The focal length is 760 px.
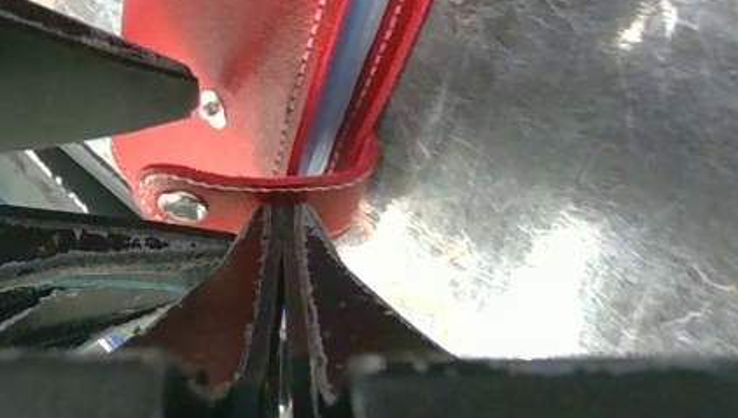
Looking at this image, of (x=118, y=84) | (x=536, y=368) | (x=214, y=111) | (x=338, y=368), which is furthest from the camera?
(x=214, y=111)

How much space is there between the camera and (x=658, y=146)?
11.8cm

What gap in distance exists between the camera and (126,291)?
11.8 cm

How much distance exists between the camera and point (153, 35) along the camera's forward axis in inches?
6.76

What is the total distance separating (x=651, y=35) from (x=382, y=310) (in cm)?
5.7

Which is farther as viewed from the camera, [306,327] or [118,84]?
[118,84]

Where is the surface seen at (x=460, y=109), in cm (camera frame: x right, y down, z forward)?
(1.7, -1.9, 14.1)

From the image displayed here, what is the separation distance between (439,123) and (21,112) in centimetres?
7.9

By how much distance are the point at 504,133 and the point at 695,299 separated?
0.040 meters

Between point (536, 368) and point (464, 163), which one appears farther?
point (464, 163)

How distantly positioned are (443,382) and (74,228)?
3.41 inches

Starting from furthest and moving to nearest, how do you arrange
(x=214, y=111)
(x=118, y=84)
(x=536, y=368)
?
1. (x=214, y=111)
2. (x=118, y=84)
3. (x=536, y=368)

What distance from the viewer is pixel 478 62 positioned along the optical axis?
5.27 inches

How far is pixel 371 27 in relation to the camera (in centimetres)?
13.3

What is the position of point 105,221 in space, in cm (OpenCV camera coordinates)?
(-4.0, 0.2, 11.3)

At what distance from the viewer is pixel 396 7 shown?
5.25 inches

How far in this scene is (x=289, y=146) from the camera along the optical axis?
14.8 centimetres

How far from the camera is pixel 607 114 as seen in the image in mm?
121

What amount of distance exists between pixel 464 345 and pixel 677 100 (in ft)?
0.249

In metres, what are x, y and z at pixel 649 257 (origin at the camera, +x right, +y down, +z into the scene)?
(0.045, 0.007, 0.127)

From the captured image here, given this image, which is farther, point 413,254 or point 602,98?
point 413,254

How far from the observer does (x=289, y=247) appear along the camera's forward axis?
0.384 ft
